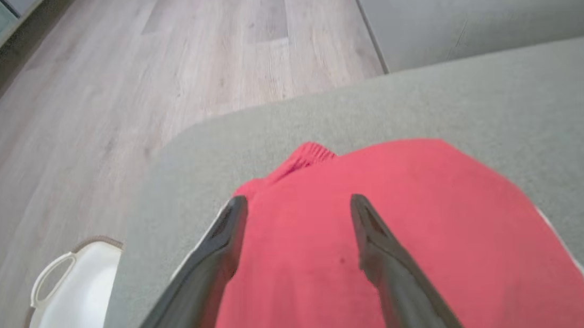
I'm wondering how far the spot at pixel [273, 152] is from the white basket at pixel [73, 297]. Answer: 500 millimetres
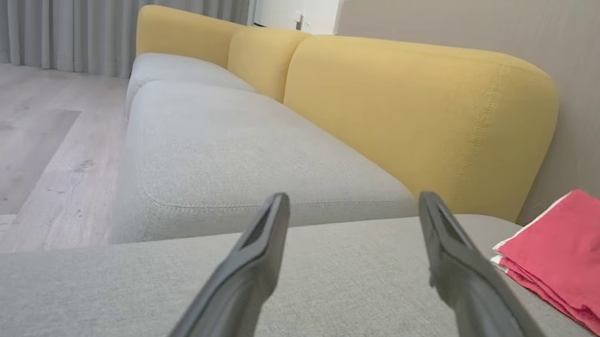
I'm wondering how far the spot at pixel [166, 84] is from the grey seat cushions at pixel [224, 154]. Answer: 770 millimetres
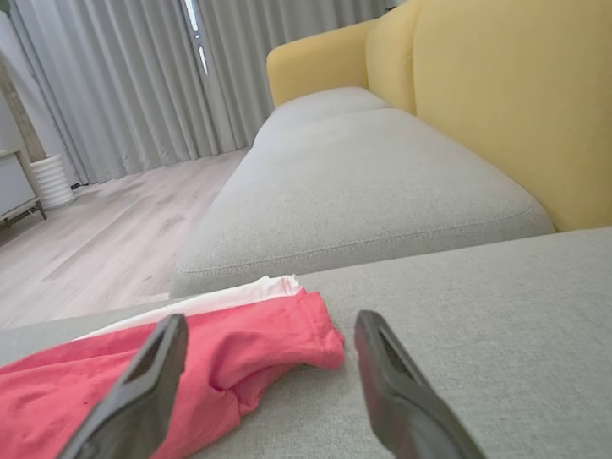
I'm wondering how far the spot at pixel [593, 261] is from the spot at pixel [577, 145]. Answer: 277 millimetres
